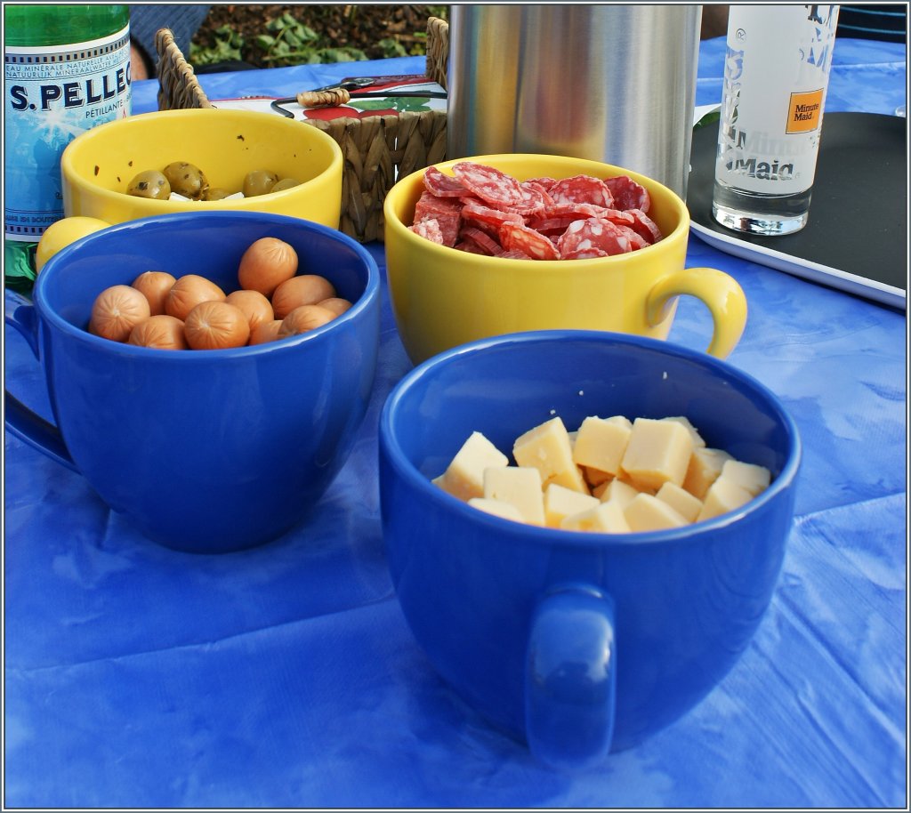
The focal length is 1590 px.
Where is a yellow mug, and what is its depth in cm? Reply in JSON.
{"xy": [547, 287], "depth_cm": 58.3}
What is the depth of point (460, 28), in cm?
73.1
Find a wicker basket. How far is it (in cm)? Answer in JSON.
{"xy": [354, 138], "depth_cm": 74.6}
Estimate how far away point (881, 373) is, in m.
0.679
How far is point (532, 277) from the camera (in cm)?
58.2
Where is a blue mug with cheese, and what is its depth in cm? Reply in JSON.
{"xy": [561, 585], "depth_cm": 44.6}
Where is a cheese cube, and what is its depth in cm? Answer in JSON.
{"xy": [471, 467], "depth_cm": 50.3}
